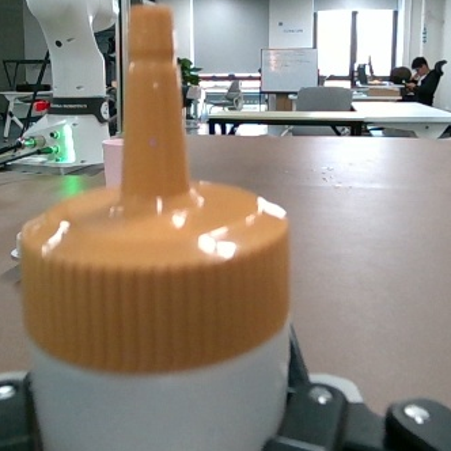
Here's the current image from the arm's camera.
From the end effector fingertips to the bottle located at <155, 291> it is 8.5 centimeters.
